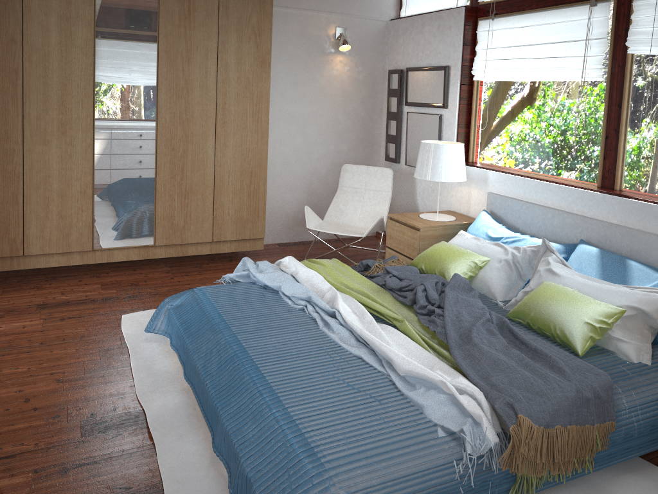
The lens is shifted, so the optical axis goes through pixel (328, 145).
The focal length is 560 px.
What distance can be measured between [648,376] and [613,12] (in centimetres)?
214

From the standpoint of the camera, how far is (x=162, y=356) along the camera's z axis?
2958 mm

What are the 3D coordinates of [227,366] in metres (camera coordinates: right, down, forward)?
(-0.43, 0.94, 2.38)

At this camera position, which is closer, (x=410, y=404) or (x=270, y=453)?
(x=270, y=453)

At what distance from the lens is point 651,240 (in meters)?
3.07

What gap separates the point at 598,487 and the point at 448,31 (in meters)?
3.46

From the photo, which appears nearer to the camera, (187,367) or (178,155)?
(187,367)

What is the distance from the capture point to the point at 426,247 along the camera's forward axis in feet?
13.4

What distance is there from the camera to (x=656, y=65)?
3.23m

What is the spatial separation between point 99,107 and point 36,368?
6.03 ft

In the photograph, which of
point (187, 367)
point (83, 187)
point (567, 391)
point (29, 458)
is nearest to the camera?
point (567, 391)

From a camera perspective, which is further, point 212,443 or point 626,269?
point 626,269

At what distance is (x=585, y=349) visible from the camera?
2510 mm

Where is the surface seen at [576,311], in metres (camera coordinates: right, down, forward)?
(1.15, 0.77, 2.62)

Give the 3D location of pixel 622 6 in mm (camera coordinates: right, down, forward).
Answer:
(1790, -844, 3422)

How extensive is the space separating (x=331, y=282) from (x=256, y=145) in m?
1.70

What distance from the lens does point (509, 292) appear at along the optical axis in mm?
3249

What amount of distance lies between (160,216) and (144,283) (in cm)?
50

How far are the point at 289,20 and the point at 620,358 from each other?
3774mm

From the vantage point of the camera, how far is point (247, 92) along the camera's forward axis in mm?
4454

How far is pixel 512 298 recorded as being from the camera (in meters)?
3.23

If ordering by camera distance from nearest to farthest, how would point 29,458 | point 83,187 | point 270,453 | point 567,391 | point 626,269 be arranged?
point 270,453
point 567,391
point 29,458
point 626,269
point 83,187

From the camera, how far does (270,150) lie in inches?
205
